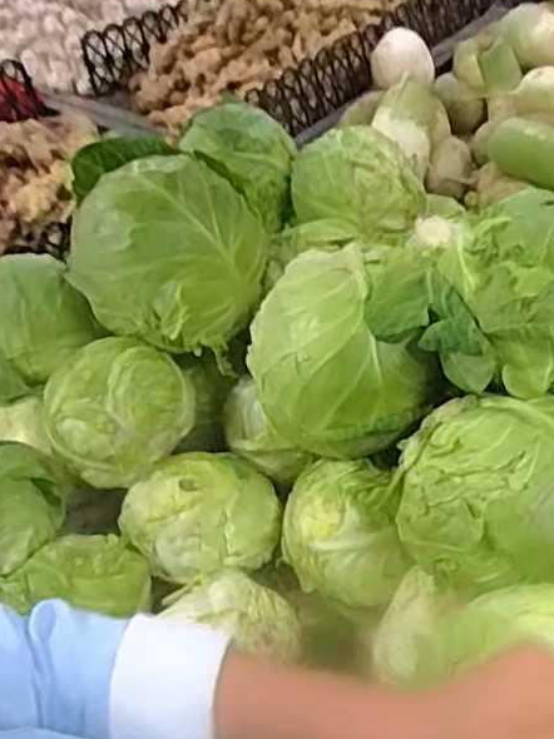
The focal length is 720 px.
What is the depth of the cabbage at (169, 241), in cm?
69.0
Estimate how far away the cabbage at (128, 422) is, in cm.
68.2
